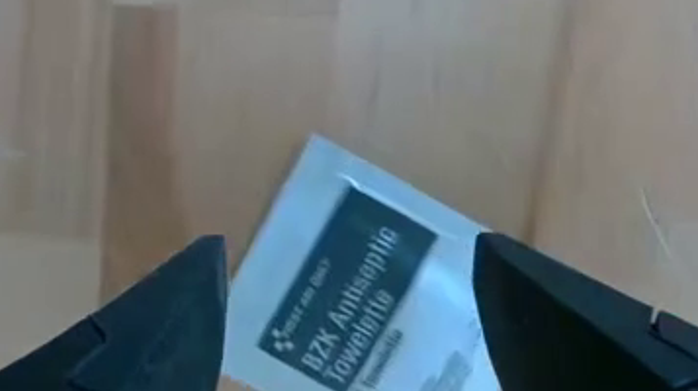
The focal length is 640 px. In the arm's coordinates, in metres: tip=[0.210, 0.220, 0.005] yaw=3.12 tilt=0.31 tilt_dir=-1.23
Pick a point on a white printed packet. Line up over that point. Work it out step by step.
White printed packet: pixel (354, 333)
Spot straight below the gripper: (368, 251)
Error right in the picture ≈ -0.003 m
Error up in the picture ≈ -0.015 m
Picture right, in the arm's axes = (cos(yaw), sin(yaw)) = (cos(3.12), sin(3.12)) = (-1.000, 0.022)
Picture up, in the arm's axes = (-sin(yaw), cos(yaw)) = (-0.022, -1.000)
Move = error right · picture right + error up · picture up = -0.003 · (-1.000, 0.022) + (-0.015) · (-0.022, -1.000) = (0.003, 0.015) m
Goal = tip + move = (0.210, 0.220) + (0.003, 0.015) = (0.213, 0.235) m
Distance to move = √(0.003² + 0.015²) = 0.015 m
Lined up to begin with (within 0.02 m)? 0.015 < 0.02, so yes
